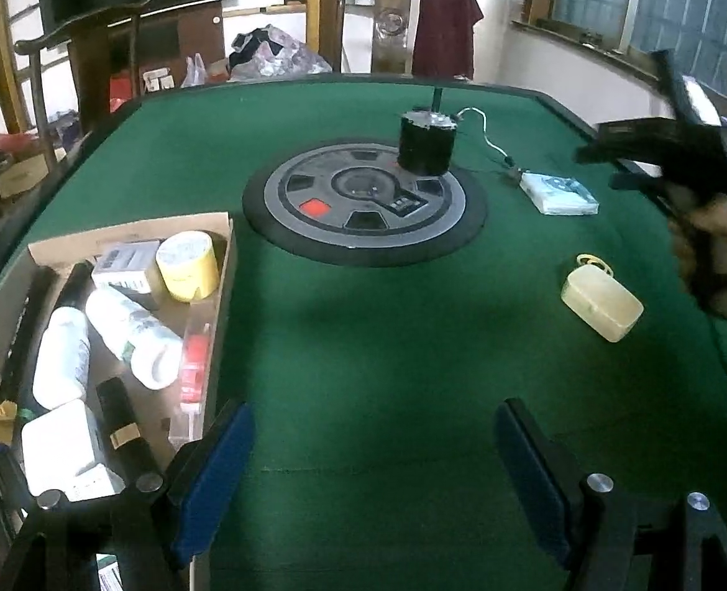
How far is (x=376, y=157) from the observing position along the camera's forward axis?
386 mm

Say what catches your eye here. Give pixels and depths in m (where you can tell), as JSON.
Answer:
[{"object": "cardboard box", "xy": [220, 283]}, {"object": "yellow tape roll", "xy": [187, 264], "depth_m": 0.217}, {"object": "black cylinder", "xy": [427, 143], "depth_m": 0.342}, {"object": "cream plastic case", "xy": [602, 303], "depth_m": 0.228}, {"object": "round grey disc", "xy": [363, 202], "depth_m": 0.323}]

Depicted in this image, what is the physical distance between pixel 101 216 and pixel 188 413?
0.261 meters

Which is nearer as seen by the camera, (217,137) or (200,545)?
(200,545)

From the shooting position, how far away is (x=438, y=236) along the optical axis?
0.297 m

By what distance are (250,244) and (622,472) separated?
297 mm

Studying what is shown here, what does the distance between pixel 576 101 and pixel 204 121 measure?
1523 millimetres

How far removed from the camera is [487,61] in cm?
167.3

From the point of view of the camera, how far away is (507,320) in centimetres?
24.0

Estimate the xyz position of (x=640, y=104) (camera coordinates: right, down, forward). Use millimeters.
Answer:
(983, -696, 967)

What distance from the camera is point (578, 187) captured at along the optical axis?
34.3cm

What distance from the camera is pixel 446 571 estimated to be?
0.446ft

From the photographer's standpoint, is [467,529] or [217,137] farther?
[217,137]

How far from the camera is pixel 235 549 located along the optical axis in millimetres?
139

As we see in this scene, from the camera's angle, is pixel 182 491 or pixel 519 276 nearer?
pixel 182 491

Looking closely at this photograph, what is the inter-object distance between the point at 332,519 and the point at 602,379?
7.26 inches

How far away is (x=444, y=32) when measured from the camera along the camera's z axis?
39.26 inches

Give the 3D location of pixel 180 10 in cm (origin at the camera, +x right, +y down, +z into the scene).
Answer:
(-99.4, -155.7, 146.2)
